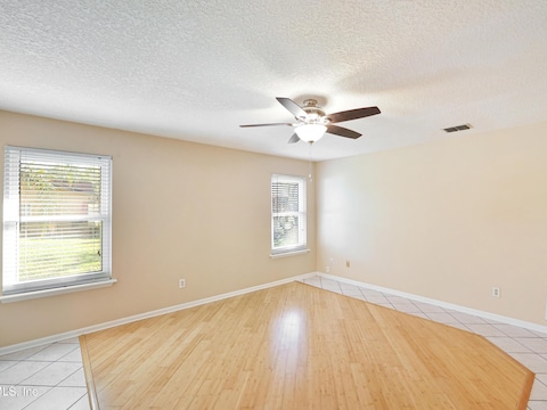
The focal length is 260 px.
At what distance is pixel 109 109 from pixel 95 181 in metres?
0.98

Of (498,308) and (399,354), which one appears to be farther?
(498,308)

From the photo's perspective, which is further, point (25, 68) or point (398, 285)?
point (398, 285)

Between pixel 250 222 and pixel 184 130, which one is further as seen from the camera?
pixel 250 222

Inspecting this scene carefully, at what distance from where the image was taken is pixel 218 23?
4.63 feet

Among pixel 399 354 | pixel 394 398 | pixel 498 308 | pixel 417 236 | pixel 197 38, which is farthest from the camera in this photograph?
pixel 417 236

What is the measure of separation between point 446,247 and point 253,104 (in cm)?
327

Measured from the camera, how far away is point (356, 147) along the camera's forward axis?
4119 millimetres

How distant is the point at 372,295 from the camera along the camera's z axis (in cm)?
416

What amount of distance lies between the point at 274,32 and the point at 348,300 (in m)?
3.66

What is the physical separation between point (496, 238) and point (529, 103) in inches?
65.7

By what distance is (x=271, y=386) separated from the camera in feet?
6.84

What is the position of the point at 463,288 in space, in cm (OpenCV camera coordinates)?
(261, 114, 339)

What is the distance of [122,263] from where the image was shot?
3400mm

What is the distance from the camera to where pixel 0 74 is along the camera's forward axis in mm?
2098

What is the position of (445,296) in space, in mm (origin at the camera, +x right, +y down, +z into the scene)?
(2473, 1312, 3570)

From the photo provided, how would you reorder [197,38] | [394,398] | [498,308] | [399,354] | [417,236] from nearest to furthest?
[197,38]
[394,398]
[399,354]
[498,308]
[417,236]

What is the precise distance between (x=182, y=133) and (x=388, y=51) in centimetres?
269

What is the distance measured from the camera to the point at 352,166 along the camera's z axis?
4.78m

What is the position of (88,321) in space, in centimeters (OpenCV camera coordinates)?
(-205, 131, 318)

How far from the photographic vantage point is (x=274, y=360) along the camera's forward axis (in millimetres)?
2450

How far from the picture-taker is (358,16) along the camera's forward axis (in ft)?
4.29

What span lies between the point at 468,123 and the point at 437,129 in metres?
0.33
